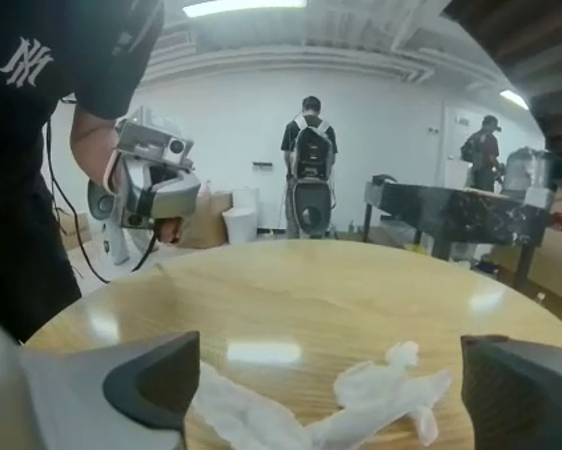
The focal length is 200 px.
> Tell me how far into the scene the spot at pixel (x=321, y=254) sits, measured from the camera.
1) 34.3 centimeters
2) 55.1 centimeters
1) 34.3 centimeters
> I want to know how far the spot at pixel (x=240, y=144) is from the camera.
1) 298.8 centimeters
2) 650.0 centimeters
1) 298.8 centimeters
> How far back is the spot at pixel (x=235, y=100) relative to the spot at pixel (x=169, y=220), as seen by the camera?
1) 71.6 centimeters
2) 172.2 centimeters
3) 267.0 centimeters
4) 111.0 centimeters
3) 267.0 centimeters
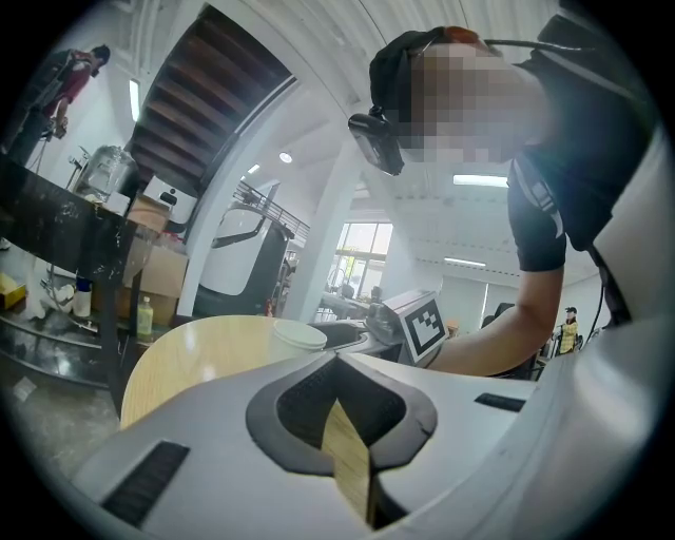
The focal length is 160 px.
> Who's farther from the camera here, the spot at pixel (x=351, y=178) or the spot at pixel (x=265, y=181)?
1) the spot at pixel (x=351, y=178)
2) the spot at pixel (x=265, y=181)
2) the spot at pixel (x=265, y=181)
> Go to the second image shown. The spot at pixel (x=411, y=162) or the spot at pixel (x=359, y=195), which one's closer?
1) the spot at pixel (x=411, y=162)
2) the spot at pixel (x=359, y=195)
1) the spot at pixel (x=411, y=162)
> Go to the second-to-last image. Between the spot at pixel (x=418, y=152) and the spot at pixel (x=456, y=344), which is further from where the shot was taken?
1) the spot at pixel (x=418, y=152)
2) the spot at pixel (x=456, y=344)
1) the spot at pixel (x=418, y=152)
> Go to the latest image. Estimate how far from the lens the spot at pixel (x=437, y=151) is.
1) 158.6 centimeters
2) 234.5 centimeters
1) 158.6 centimeters
